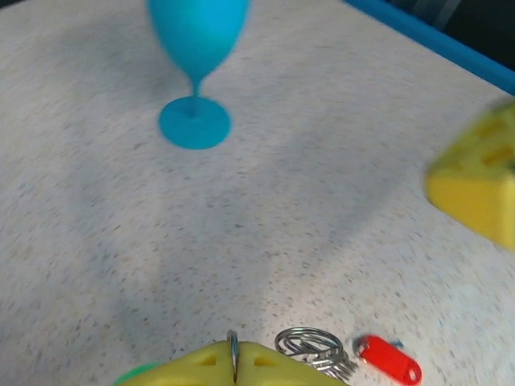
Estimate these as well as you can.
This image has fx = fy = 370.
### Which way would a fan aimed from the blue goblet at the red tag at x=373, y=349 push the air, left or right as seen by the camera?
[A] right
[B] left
[A] right

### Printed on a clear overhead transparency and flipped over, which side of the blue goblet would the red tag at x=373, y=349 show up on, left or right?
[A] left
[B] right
[A] left

